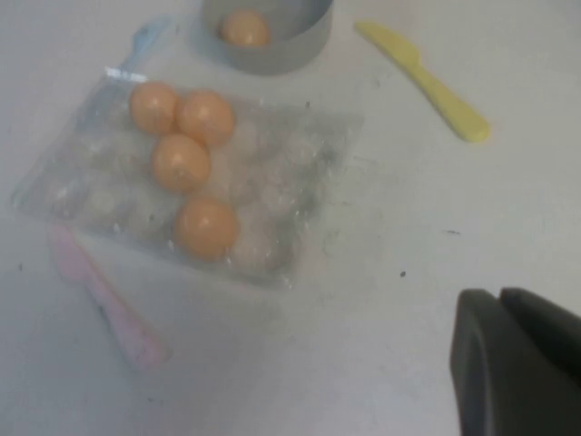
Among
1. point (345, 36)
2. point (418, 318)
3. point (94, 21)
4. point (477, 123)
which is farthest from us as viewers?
point (94, 21)

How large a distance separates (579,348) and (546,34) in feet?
1.482

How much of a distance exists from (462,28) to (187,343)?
1.169 ft

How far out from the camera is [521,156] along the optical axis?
1.341 feet

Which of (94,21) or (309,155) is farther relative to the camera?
(94,21)

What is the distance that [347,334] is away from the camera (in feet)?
1.203

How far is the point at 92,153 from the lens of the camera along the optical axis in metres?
0.498

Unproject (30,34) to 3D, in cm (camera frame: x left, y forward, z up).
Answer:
(28.7, 62.9, 21.5)

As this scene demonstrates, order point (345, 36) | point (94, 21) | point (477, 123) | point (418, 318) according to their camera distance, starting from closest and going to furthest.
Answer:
point (418, 318)
point (477, 123)
point (345, 36)
point (94, 21)

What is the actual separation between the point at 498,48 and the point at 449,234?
185 millimetres

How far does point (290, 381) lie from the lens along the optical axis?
1.176ft

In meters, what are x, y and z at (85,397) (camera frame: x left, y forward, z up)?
(0.136, 0.382, -0.120)

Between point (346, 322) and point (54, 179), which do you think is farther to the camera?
point (54, 179)

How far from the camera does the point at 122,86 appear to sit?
0.538 metres

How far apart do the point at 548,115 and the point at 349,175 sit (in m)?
0.157

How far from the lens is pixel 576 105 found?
421mm

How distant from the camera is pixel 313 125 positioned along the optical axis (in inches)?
18.13

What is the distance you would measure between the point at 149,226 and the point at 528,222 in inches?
11.09

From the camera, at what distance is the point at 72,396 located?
38.5 cm

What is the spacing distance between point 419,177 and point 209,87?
22.0 centimetres

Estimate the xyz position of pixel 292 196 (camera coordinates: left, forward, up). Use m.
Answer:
(-0.008, 0.427, 0.022)

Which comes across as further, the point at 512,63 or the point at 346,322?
the point at 512,63

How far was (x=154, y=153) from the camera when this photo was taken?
16.54 inches
